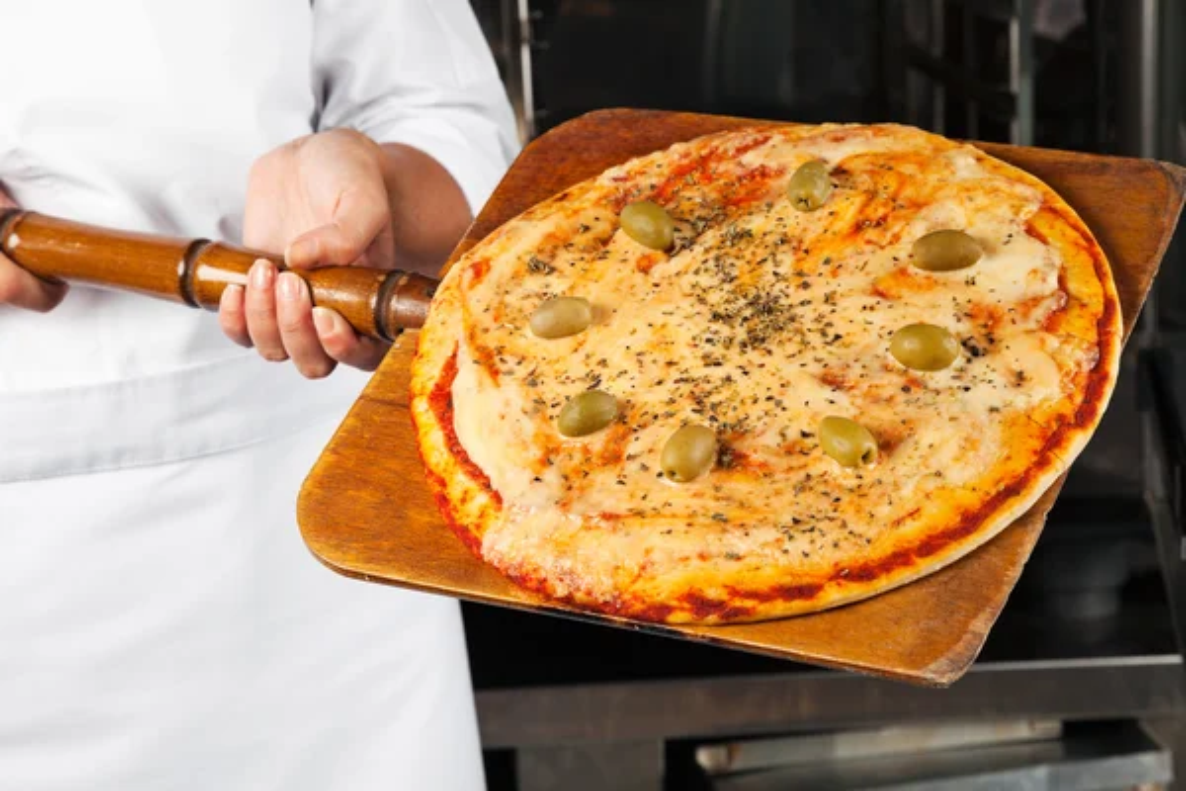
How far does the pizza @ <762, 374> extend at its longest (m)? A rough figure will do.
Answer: At full length, the pizza @ <762, 374> measures close to 0.31 m.
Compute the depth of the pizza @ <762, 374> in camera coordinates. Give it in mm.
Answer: The camera sees the pizza @ <762, 374> at a depth of 1028 mm.
